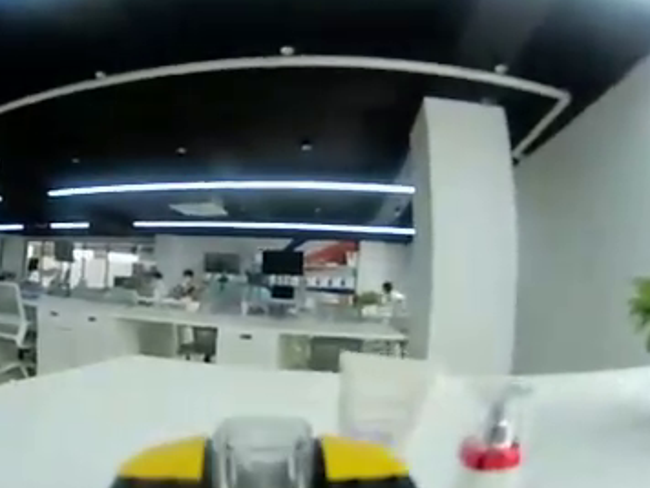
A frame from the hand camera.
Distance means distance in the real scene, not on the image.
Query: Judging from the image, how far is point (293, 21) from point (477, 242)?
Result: Best guess: 2.01 m.
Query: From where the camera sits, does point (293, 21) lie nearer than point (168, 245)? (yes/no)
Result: Yes
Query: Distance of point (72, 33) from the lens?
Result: I'd say 2.07 m.
